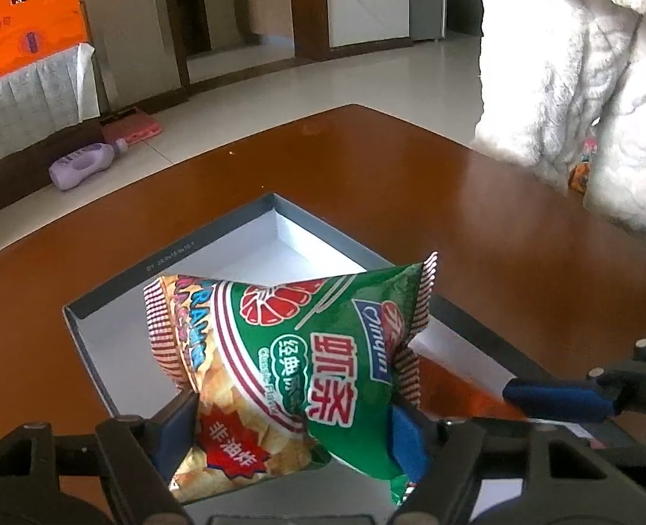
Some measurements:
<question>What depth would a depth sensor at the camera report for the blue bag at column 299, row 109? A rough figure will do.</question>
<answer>I can't find the blue bag in this picture.</answer>
<question>Determine whether pixel column 196, row 467 is positioned farther from the camera than pixel column 35, row 81.</question>
<answer>No.</answer>
<question>depth of pixel column 208, row 123
A rough figure will do.</question>
<answer>1778mm.</answer>
